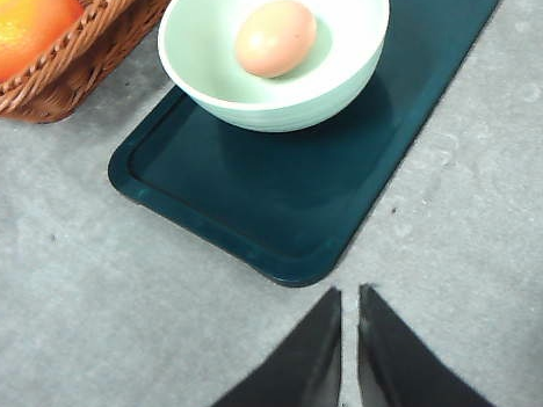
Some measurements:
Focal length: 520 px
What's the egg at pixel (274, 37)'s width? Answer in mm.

54 millimeters

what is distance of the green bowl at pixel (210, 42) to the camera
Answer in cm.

32.1 centimeters

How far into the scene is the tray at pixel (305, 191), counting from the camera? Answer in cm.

31.0 centimeters

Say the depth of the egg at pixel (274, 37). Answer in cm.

31.6 centimeters

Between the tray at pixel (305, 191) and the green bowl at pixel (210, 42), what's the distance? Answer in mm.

109 millimeters

